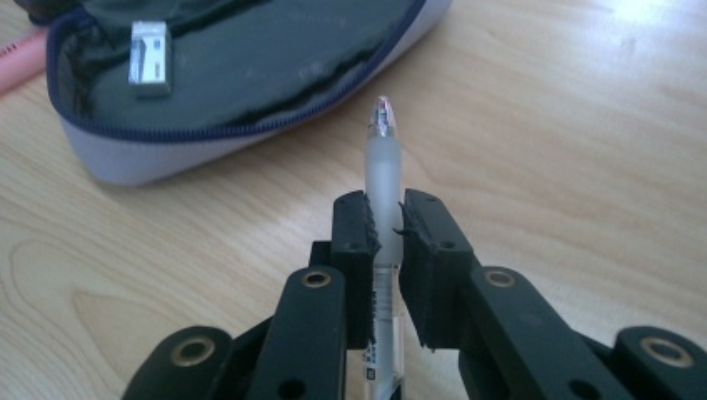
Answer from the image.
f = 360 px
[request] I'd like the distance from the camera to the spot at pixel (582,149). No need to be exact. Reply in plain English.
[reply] The depth of the spot at pixel (582,149) is 17 centimeters.
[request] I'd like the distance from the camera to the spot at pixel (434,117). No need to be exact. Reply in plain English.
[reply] The depth of the spot at pixel (434,117) is 18 centimeters.
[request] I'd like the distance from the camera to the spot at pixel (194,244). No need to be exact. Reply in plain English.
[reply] The depth of the spot at pixel (194,244) is 15 centimeters.
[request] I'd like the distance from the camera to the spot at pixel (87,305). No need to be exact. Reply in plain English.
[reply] The depth of the spot at pixel (87,305) is 14 centimeters.
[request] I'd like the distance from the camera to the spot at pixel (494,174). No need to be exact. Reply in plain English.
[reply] The depth of the spot at pixel (494,174) is 16 centimeters.
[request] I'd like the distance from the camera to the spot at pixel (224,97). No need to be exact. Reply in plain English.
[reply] The depth of the spot at pixel (224,97) is 19 centimeters.
